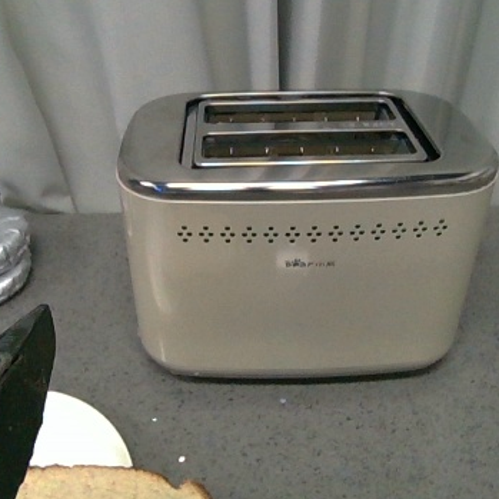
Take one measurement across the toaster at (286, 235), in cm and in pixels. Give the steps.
Physical size ≈ 23.3 cm
Opposite edges: (126, 235), (481, 235)
Size in the image = 481 - 126 = 355 px
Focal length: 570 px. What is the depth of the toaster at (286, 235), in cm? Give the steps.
Depth = focal length × physical size / size in the image = 570 × 23.3 / 355 = 37.4 cm
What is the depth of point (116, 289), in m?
0.535
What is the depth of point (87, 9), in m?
0.535
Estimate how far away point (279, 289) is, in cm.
37.7
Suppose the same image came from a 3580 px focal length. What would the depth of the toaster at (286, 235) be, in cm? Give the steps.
Depth = focal length × physical size / size in the image = 3580 × 23.3 / 355 = 235.0 cm
